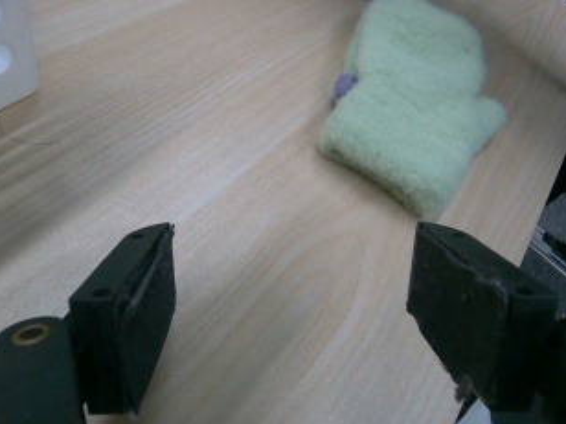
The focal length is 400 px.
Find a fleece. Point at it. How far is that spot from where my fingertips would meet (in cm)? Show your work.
Where the fingertips would meet: pixel (299, 243), depth ≈ 11.2 cm
Fleece: pixel (412, 123), depth ≈ 16.0 cm
Ahead = object depth - fingertip depth = 16.0 - 11.2 = 4.8 cm
Right of the fingertips ≈ 5.0 cm
Down from the fingertips ≈ -4.5 cm
Straight-line distance = √(ahead² + right² + down²) = √(4.8² + 5.0² + (-4.5)²) = 8.3 cm
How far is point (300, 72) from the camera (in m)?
0.185
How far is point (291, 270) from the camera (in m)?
0.133
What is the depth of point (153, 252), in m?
0.082
